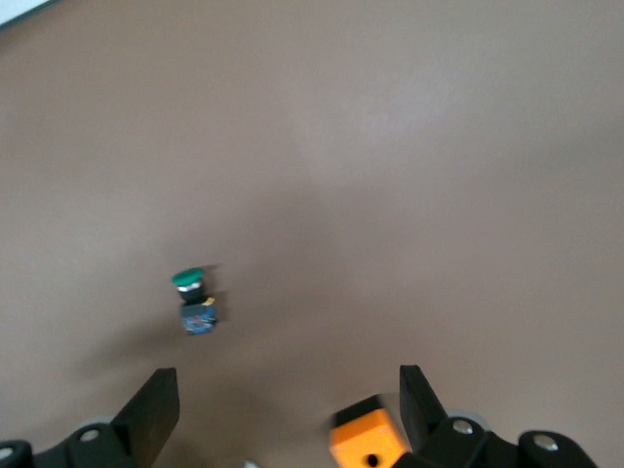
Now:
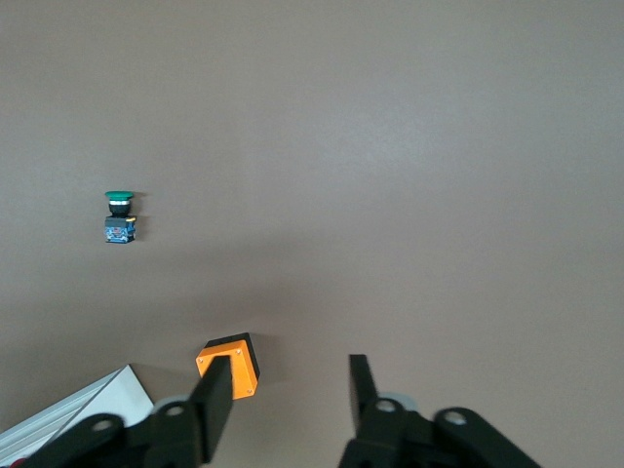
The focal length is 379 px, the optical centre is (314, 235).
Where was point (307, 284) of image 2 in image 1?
[437, 321]
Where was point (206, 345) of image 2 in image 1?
[332, 420]
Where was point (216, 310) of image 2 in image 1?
[334, 377]
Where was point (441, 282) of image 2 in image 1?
[610, 278]
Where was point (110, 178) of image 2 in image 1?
[171, 259]
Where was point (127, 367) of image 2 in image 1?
[247, 462]
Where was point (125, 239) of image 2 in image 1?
[208, 326]
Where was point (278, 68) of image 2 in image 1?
[336, 68]
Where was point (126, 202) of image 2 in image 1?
[197, 284]
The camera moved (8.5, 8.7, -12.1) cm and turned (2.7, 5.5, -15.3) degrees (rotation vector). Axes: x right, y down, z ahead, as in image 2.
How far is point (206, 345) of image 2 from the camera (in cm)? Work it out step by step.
In image 1: (332, 420)
Lens distortion: small
Corrected for the turn = (332, 420) rotated by (-2.7, -5.5, 15.3) degrees = (243, 437)
Disparity in y = 437 - 345 = 92 px
Pixels from centre = 437 - 235 = 202 px
Depth = (focal length * move down - pixels from centre * move ahead) / disparity = (379 * 8.7 - 202 * (-12.1)) / 92 = (3297.3 - (-2444.2)) / 92 = 5741.5 / 92 = 62.4 cm
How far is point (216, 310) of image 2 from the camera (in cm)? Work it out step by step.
In image 1: (334, 377)
Lens distortion: small
Corrected for the turn = (334, 377) rotated by (-2.7, -5.5, 15.3) degrees = (257, 394)
Disparity in y = 394 - 310 = 84 px
Pixels from centre = 394 - 235 = 159 px
Depth = (focal length * move down - pixels from centre * move ahead) / disparity = (379 * 8.7 - 159 * (-12.1)) / 84 = (3297.3 - (-1923.9)) / 84 = 5221.2 / 84 = 62.2 cm
